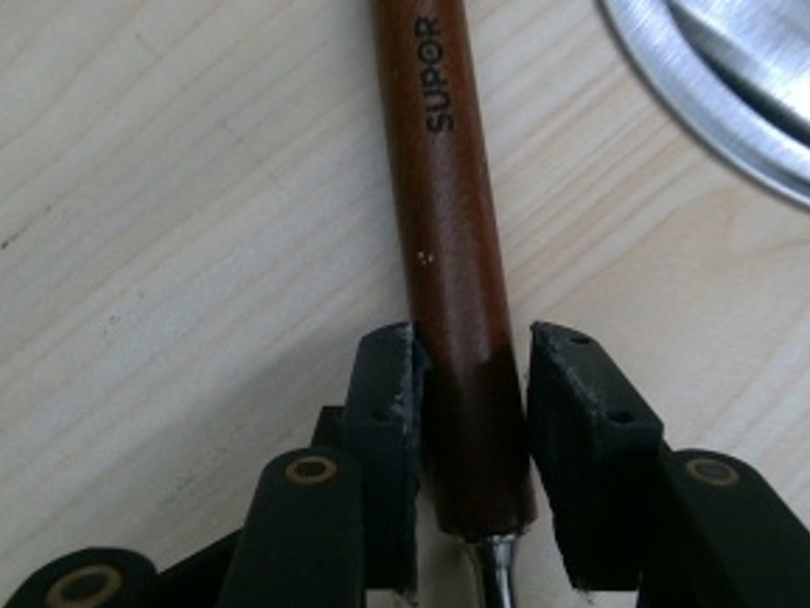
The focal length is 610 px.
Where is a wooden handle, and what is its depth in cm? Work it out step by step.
Position in the image: (452, 239)
Endpoints: (407, 272), (501, 260)
Span in the image = √((501 - 407)² + (272 - 260)²) = 95 px
Physical span ≈ 1.5 cm
Depth = focal length · physical span / span in the image = 610 · 1.5 / 95 = 9.6 cm
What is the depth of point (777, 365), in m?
0.12
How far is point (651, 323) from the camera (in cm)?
12.1
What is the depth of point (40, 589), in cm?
5.6
